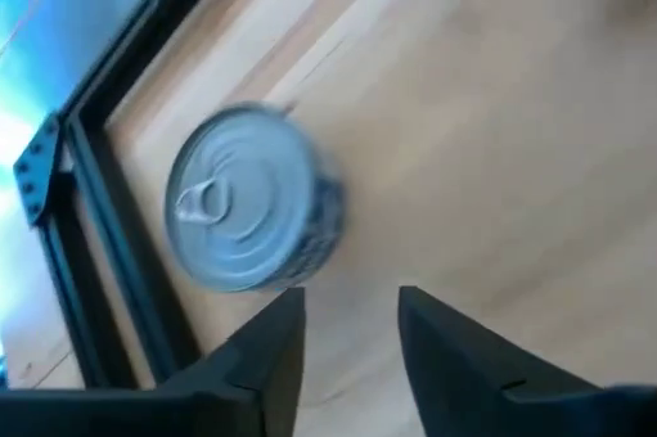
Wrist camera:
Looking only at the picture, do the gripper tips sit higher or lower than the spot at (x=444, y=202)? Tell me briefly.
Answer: In the picture, the gripper tips appear lower than the spot at (x=444, y=202).
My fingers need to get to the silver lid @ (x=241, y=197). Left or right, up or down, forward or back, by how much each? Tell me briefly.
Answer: 44 millimeters to the left, 9 millimeters up and 81 millimeters forward from the fingertips.
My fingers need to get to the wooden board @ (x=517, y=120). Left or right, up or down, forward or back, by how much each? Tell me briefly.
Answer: 67 millimeters to the right, 42 millimeters up and 71 millimeters forward from the fingertips.
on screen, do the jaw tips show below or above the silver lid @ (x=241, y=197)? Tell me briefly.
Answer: The jaw tips appear below the silver lid @ (x=241, y=197) in the 2D image.
